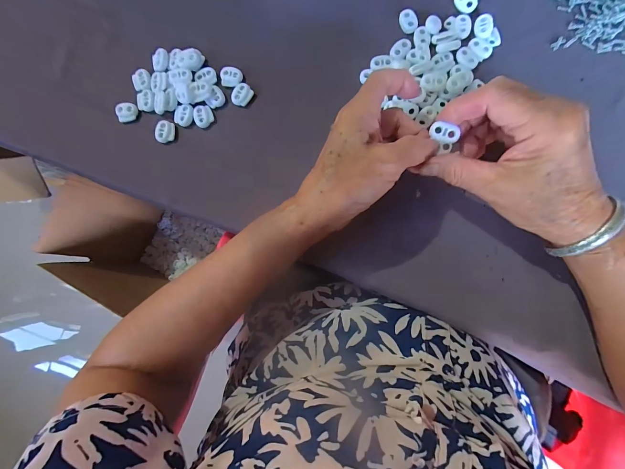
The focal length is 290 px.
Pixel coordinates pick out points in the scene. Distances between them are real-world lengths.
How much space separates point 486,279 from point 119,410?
30.4 centimetres

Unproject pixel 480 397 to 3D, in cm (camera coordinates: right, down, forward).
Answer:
(14.0, 13.6, 24.1)

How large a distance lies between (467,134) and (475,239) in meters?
0.093

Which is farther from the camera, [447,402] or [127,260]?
[127,260]

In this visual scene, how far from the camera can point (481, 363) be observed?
25.4cm

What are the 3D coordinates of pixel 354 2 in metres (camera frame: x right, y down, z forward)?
(0.056, -0.311, 0.387)

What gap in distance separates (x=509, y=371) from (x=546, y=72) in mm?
288

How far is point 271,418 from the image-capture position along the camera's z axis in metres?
0.185

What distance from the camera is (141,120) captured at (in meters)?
0.303

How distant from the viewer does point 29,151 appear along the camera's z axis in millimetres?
318

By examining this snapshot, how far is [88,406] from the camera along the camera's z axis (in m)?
0.188

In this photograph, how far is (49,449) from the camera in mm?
166

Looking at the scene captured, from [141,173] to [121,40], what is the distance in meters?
0.159

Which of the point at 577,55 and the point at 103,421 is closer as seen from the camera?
the point at 103,421

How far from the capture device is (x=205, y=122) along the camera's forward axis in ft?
0.956

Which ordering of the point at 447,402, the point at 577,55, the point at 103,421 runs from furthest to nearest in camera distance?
the point at 577,55, the point at 447,402, the point at 103,421

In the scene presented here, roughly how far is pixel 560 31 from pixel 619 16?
4.7 centimetres

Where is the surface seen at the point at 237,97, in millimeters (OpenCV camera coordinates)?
(-75, -137, 288)

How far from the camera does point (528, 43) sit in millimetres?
271

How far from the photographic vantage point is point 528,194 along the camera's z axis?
7.61 inches

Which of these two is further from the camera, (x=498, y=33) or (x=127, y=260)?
(x=127, y=260)

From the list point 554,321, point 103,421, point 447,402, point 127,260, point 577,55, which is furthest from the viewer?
point 127,260

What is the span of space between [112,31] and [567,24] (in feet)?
1.527
